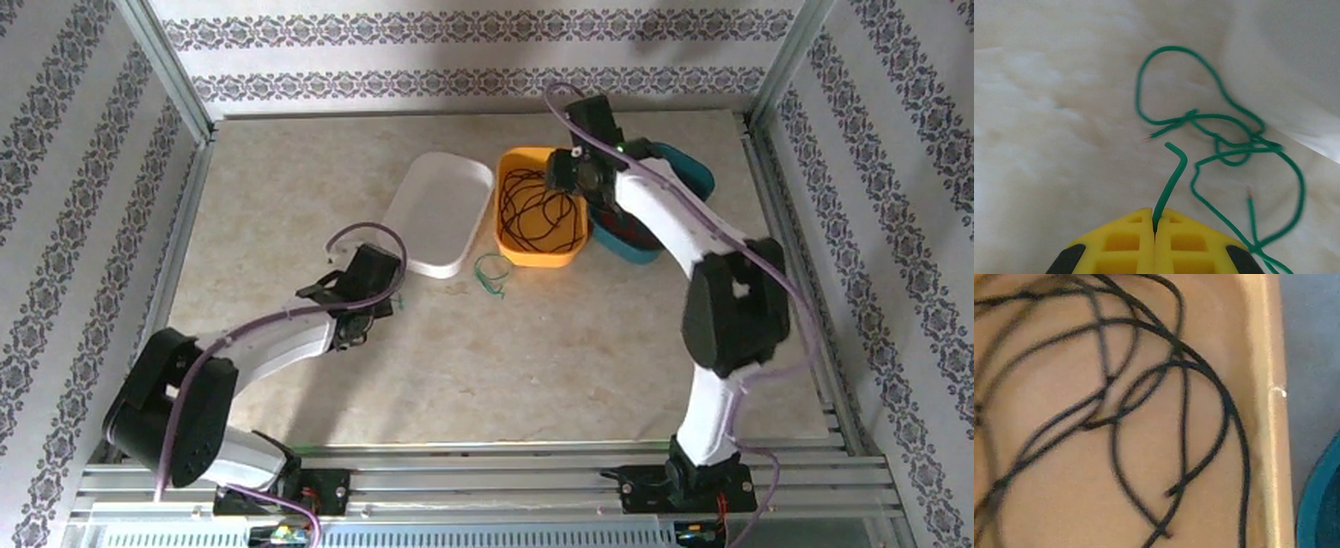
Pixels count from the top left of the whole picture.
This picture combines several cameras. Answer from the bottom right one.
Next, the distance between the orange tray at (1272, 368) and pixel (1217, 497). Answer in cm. The distance is about 7.9 cm.
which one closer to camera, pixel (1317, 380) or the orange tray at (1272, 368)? The orange tray at (1272, 368) is in front.
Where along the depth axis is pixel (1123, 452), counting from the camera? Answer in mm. It's 238 mm away.
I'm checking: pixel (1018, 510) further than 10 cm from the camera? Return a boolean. true
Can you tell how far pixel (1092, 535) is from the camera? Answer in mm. Maybe 235 mm.
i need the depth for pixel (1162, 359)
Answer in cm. I'd say 24.1 cm.
